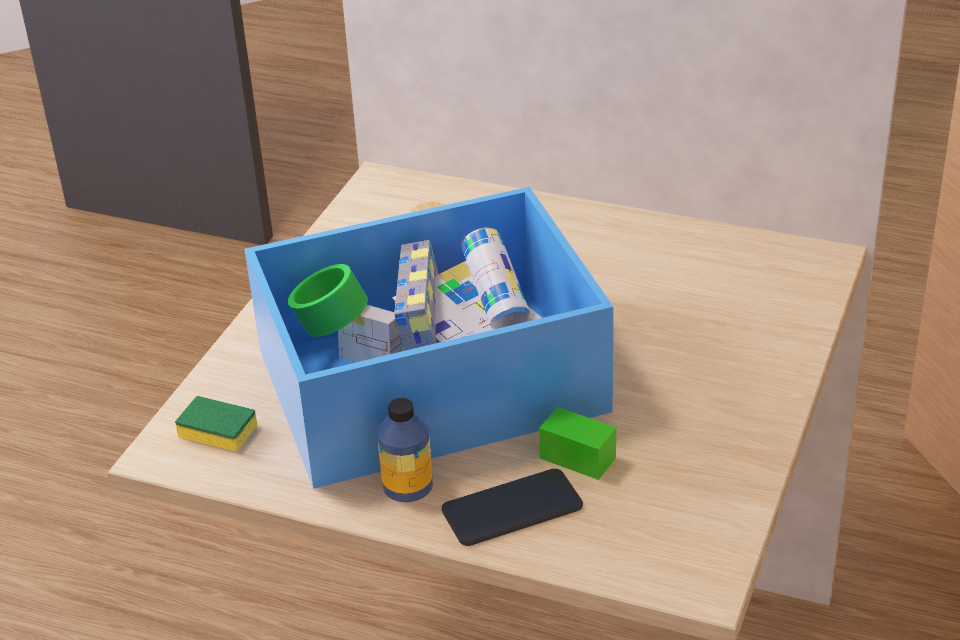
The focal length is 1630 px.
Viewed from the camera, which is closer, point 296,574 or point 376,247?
point 376,247

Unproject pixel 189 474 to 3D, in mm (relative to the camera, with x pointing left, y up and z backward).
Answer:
(365, -194, -2051)

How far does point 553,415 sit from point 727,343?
0.319 m

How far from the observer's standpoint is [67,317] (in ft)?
11.850

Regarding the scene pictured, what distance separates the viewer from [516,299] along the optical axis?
2052 millimetres

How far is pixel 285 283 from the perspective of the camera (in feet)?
7.176

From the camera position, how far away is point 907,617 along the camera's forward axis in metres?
2.807

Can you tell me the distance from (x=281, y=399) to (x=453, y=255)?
31.8 cm

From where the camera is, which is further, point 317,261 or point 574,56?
point 574,56

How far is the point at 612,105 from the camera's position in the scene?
2.409 metres

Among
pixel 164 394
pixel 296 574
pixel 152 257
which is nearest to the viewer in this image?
pixel 296 574

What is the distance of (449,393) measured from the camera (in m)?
2.005

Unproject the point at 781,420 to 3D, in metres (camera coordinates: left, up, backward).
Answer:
(-0.386, -0.129, -2.088)

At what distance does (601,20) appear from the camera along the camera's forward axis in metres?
2.333

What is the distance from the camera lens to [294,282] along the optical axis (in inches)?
86.27

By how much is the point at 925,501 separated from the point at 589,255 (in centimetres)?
101.6

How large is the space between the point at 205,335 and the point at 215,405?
56.96 inches

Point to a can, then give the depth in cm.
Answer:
(495, 278), 206.6 cm
